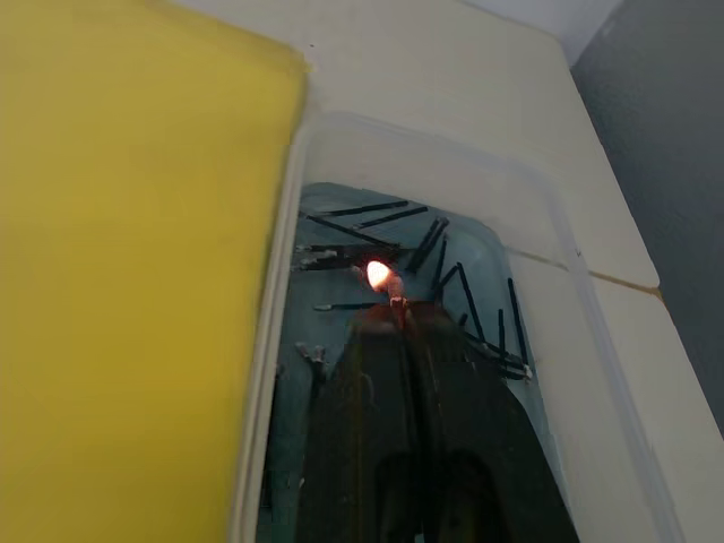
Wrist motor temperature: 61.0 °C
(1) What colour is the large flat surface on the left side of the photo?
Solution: Yellow.
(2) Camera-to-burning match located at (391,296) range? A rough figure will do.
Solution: ~10 centimetres.
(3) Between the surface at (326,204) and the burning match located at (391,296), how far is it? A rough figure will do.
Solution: ~16 centimetres.
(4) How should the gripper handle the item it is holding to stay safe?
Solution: Keep the glowing tip away from anything flammable.
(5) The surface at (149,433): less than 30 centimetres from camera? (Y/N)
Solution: Y.
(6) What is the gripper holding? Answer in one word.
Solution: Match
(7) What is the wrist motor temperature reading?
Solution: The wrist motor temperature is 61.0 °C.
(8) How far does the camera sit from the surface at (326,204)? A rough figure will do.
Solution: ~25 centimetres.
